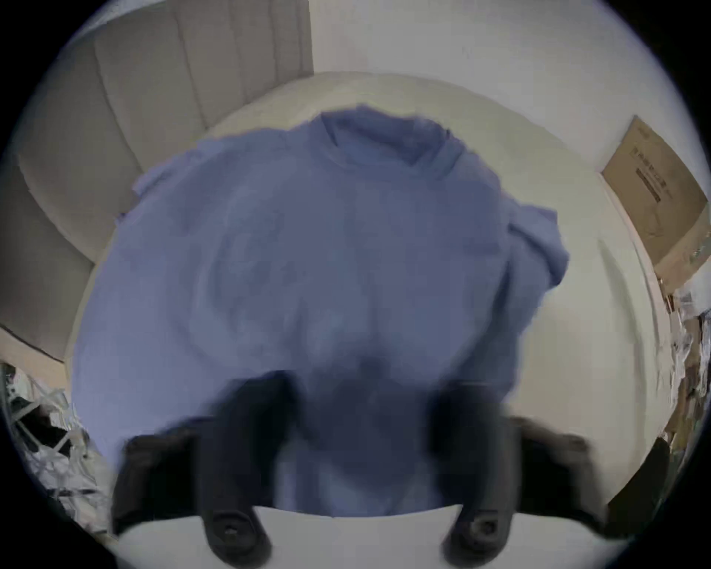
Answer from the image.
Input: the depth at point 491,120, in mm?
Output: 309mm.
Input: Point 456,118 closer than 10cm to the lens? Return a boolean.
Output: False
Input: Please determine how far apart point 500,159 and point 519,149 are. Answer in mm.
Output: 119mm.
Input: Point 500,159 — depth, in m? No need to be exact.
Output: 0.21m.
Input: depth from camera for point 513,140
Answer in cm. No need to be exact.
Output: 27cm.
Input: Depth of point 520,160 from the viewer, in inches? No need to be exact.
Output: 9in.
